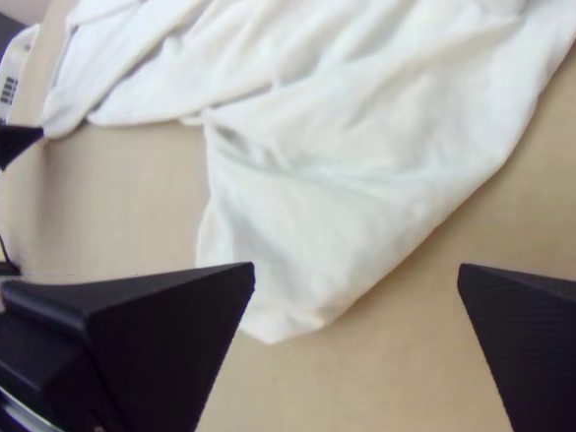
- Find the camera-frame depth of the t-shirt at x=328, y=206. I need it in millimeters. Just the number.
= 164
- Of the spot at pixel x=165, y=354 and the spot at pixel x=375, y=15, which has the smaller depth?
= spot at pixel x=165, y=354
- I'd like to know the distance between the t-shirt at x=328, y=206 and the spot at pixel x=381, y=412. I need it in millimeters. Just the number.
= 127
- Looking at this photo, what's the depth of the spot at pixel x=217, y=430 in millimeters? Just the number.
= 223
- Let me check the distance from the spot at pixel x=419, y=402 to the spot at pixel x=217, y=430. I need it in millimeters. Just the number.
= 157
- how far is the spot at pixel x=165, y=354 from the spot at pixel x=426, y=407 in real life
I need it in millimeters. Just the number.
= 159
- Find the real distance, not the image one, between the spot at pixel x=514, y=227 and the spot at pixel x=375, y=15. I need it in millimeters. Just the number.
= 154
